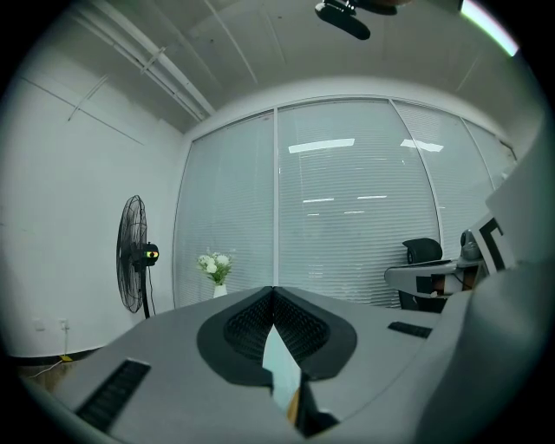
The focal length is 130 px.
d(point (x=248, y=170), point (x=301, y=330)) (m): 1.078
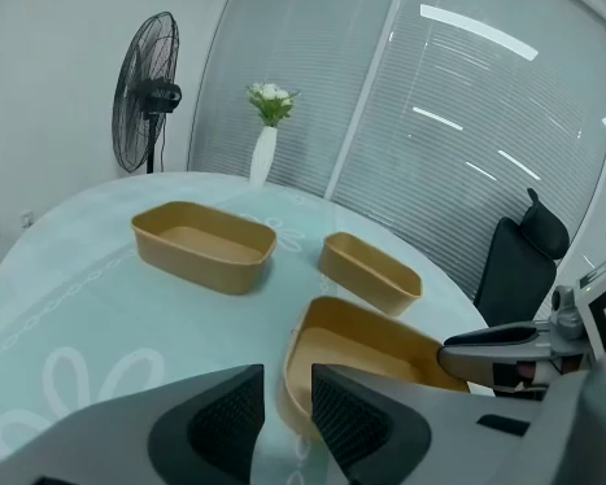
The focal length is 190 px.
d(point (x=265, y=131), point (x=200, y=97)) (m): 0.985
